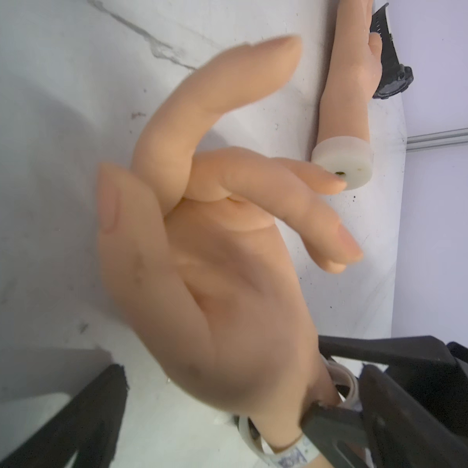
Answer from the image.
Distance from the fingertips to the watch at (392, 69): 0.41m.
